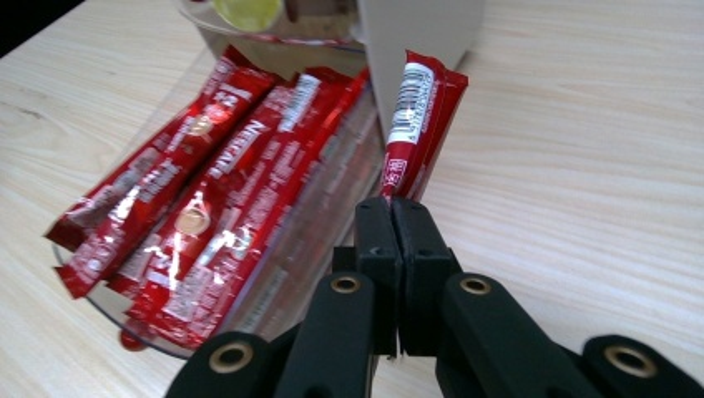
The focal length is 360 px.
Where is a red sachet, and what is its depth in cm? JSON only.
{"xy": [107, 249], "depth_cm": 17.1}
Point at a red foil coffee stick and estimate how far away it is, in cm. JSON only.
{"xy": [419, 123], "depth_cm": 11.1}
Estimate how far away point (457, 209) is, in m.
0.219
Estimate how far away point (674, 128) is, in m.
0.218
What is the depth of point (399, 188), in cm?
11.1
